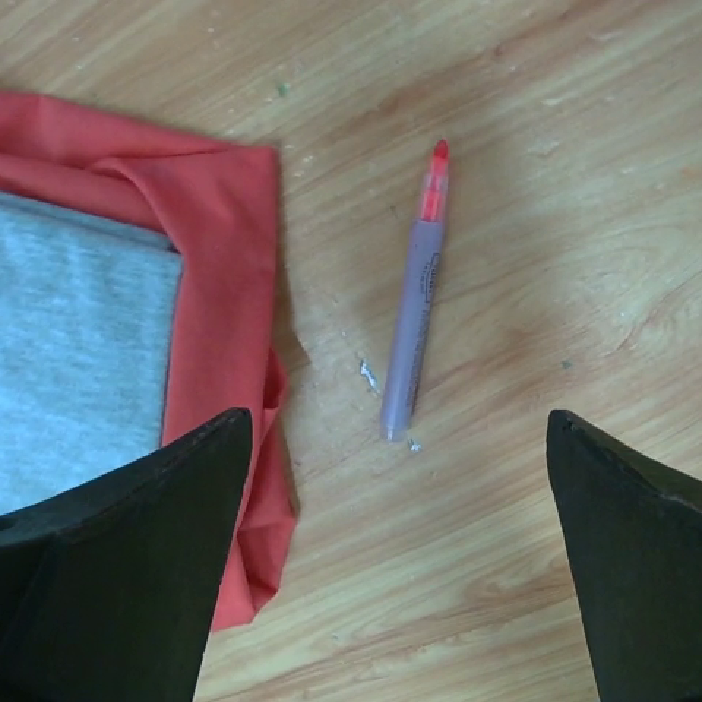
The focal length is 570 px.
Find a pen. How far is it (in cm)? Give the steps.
Pixel: (401, 383)
Edges: (392, 441), (443, 141)
Size in pixels = sqrt((443 - 392)**2 + (441 - 141)**2) = 304 px
Actual size ~ 10.5 cm
Distance = focal length * actual size / size in pixels = 570 * 10.5 / 304 = 19.7 cm
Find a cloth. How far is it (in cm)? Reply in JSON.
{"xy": [204, 190], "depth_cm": 18.3}
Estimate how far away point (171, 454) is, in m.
0.11
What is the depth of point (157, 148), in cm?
19.1
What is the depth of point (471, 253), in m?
0.20
